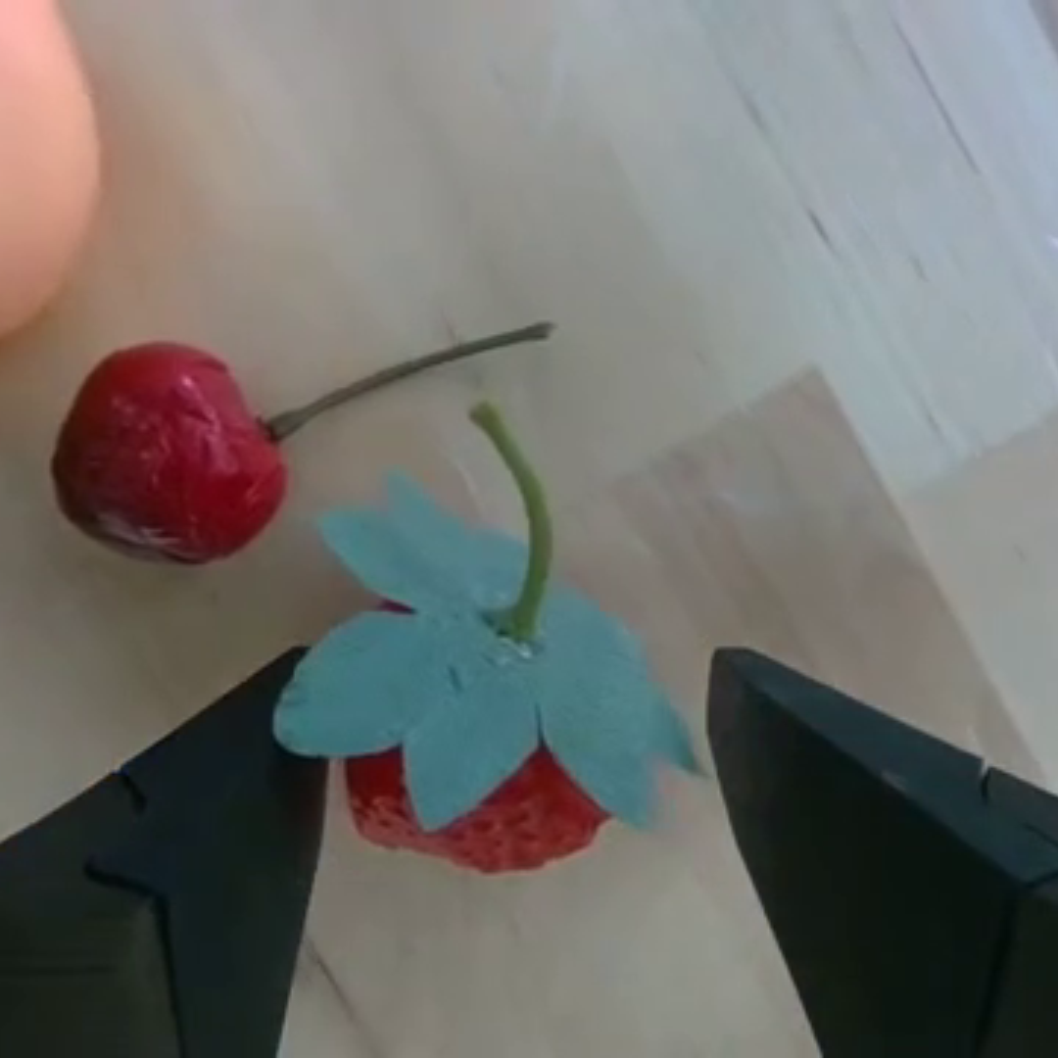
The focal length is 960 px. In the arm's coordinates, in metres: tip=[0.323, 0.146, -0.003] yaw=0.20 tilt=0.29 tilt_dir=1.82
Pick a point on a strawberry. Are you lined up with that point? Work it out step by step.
Strawberry: pixel (465, 792)
Where the gripper would land: (544, 687)
Offset right in the image ≈ -0.009 m
Offset up in the image ≈ -0.007 m
Image right, in the arm's axes = (cos(yaw), sin(yaw)) = (cos(0.20), sin(0.20)) = (0.980, 0.199)
Image up, in the arm's axes = (-sin(yaw), cos(yaw)) = (-0.199, 0.980)
Move = offset right × image right + offset up × image up = -0.009 × (0.980, 0.199) + (-0.007) × (-0.199, 0.980) = (-0.007, -0.009) m
Target = tip + move = (0.323, 0.146) + (-0.007, -0.009) = (0.316, 0.137) m
Length of the move = √((-0.007)² + (-0.009)²) = 0.011 m
Lined up (within 0.02 m)? 0.011 < 0.02, so yes
